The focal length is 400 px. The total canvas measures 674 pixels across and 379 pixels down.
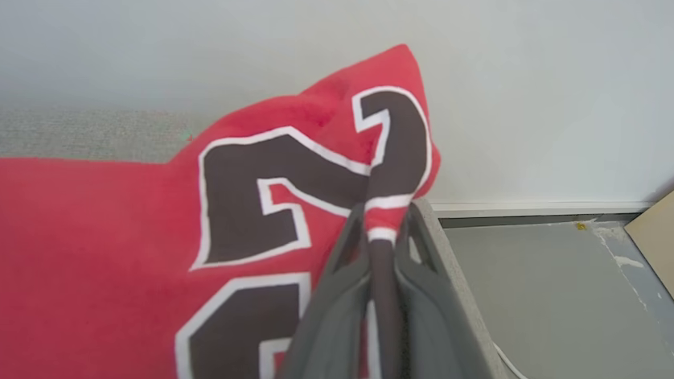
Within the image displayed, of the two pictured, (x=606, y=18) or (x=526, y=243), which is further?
(x=526, y=243)

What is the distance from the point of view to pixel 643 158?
0.627 metres

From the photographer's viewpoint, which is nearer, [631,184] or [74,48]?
[74,48]

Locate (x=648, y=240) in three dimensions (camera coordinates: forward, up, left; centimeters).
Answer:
(78.9, -11.7, -71.3)

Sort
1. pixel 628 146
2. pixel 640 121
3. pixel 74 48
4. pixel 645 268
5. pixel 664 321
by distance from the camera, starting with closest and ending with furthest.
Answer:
pixel 74 48 < pixel 640 121 < pixel 628 146 < pixel 664 321 < pixel 645 268

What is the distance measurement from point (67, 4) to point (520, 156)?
1.749 ft

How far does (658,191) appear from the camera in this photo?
73.7 centimetres

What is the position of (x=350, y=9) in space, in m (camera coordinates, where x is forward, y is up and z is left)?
(0.352, 0.159, -0.013)

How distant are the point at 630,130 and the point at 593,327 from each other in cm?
34.4

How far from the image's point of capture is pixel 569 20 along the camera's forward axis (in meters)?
0.393

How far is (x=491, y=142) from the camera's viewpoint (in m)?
0.517

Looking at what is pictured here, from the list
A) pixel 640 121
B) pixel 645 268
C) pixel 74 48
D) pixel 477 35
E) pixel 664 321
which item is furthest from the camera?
pixel 645 268

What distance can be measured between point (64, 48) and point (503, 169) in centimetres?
52.7

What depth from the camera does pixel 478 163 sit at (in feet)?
1.797

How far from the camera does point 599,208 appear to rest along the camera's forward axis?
74.6 centimetres

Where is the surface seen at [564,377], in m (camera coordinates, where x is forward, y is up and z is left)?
(0.544, -0.292, -0.349)

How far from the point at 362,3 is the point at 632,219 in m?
0.872

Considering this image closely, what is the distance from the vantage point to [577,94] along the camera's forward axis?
1.570 feet

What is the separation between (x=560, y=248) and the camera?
73.1 centimetres

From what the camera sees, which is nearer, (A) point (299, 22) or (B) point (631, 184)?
(A) point (299, 22)

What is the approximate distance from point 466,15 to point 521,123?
0.194 metres

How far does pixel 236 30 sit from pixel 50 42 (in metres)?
0.140

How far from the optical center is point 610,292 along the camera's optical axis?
68.1 centimetres
